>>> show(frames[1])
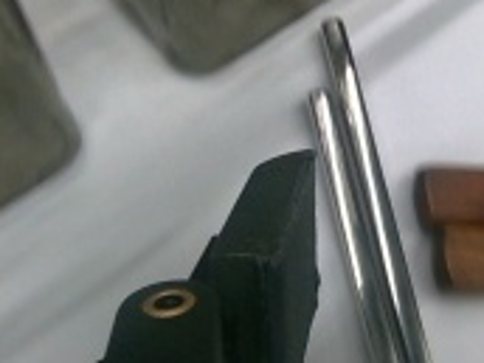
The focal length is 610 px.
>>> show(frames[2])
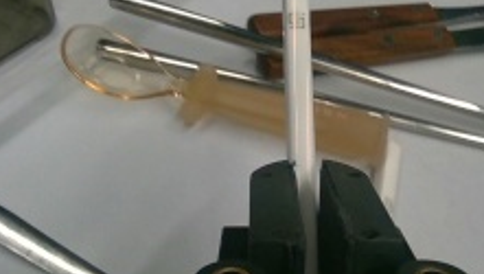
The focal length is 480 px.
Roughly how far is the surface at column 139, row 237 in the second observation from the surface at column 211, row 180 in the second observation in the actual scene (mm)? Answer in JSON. {"estimate_mm": 34}
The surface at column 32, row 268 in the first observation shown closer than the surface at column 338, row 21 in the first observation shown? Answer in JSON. {"estimate": true}
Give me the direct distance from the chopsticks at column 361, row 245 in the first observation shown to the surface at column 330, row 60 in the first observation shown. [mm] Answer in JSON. {"estimate_mm": 57}
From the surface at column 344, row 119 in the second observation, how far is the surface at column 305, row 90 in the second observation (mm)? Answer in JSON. {"estimate_mm": 76}
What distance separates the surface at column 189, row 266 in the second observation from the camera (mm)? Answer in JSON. {"estimate_mm": 157}
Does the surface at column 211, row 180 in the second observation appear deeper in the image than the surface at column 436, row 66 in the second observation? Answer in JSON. {"estimate": false}
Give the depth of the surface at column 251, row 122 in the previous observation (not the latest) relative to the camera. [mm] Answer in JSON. {"estimate_mm": 168}
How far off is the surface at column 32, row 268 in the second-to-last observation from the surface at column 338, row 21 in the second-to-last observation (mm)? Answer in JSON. {"estimate_mm": 105}
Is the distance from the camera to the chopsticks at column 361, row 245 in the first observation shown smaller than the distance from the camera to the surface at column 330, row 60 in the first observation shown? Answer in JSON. {"estimate": true}
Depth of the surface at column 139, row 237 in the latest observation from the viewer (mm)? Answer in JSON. {"estimate_mm": 162}
